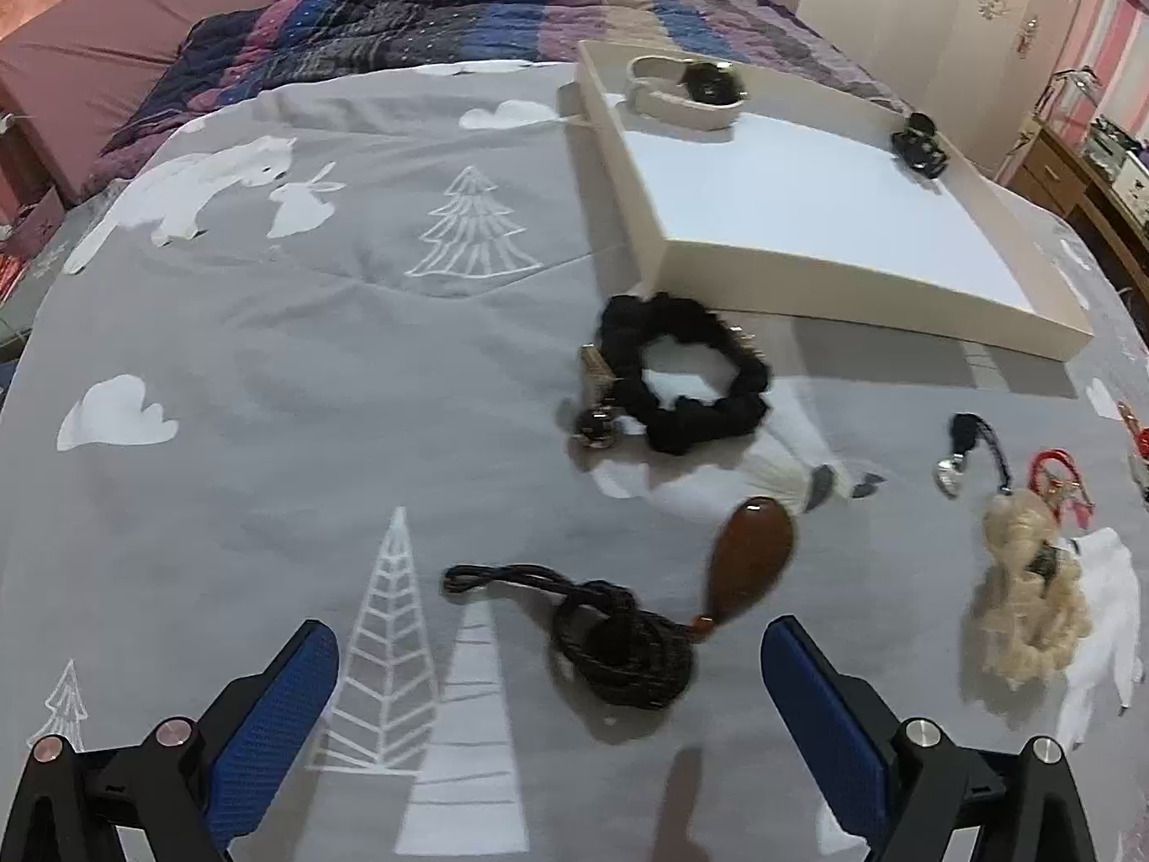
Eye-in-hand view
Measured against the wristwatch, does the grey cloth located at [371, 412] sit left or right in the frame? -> Left
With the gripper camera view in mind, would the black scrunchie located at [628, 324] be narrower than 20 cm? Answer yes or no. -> Yes
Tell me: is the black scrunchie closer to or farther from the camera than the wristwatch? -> Closer
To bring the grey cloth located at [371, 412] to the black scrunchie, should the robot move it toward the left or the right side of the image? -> Right
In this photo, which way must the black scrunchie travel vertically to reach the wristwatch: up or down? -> Up
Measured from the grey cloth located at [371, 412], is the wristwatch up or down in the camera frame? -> Up
